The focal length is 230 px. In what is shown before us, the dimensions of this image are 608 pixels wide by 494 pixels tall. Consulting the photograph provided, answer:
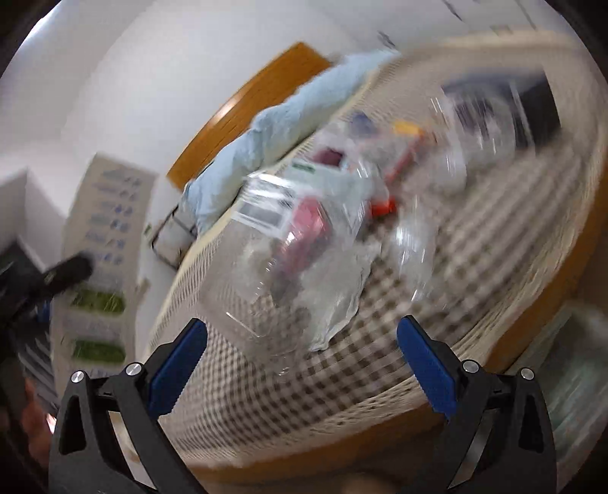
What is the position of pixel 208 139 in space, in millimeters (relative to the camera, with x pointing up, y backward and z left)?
(990, -1769, 819)

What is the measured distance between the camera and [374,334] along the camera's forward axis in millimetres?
149

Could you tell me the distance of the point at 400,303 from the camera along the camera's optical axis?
14.5cm

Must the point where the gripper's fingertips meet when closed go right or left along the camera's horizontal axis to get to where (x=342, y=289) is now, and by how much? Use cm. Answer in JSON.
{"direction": "right", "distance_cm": 3.1}

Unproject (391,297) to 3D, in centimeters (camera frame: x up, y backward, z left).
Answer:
(-3.1, -15.0, -6.2)

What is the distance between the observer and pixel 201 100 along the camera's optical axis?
5.358ft

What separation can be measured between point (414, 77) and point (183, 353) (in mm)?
717

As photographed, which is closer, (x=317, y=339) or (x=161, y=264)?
(x=317, y=339)

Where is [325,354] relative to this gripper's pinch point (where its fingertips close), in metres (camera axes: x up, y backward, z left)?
(-0.040, -0.034, -0.016)

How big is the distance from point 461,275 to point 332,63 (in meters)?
2.26

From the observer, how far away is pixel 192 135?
1775 millimetres

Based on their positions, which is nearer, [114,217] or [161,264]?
[114,217]

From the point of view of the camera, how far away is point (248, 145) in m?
1.03

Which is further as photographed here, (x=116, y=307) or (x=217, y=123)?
(x=217, y=123)

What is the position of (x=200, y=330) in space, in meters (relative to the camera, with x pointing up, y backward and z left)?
(-0.037, -0.100, 0.048)

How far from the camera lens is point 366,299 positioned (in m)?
0.16

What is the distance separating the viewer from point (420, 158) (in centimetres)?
21.6

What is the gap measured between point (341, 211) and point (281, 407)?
190 millimetres

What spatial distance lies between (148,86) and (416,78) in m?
2.33

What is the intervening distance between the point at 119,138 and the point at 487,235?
8.934ft

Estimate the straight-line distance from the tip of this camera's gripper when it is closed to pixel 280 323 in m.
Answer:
0.09

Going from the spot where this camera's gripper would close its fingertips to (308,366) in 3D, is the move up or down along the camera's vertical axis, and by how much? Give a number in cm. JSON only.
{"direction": "down", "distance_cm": 5.3}

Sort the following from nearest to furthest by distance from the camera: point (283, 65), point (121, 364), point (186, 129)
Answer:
point (121, 364)
point (283, 65)
point (186, 129)

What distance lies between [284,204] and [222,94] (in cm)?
210.9

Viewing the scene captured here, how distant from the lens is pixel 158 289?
1.68m

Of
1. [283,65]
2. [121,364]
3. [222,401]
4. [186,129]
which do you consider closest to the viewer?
[121,364]

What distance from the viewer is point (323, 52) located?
1.53m
